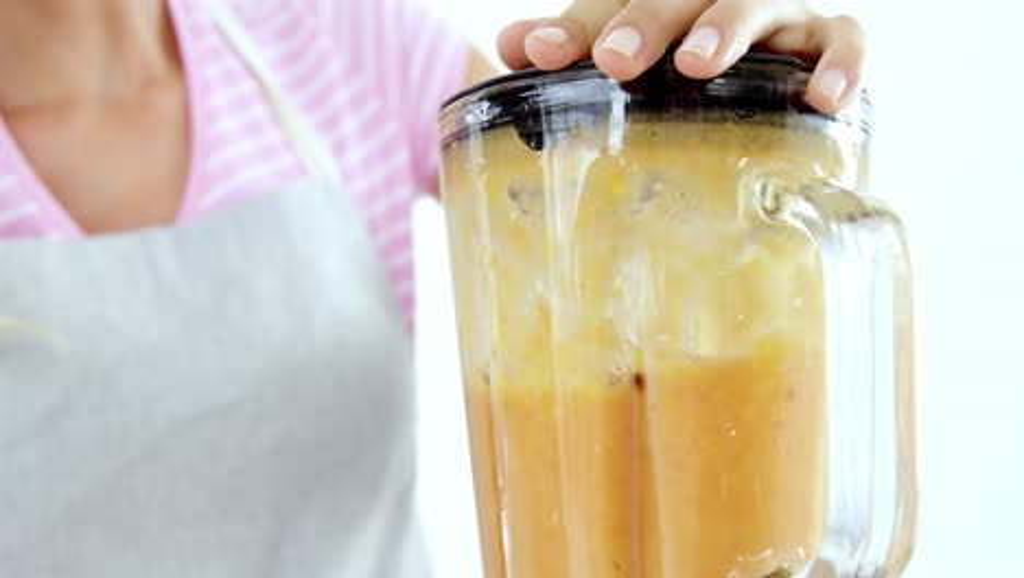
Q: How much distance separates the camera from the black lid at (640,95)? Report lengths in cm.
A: 63.4 centimetres
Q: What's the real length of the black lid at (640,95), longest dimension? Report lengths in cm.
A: 14.0 centimetres
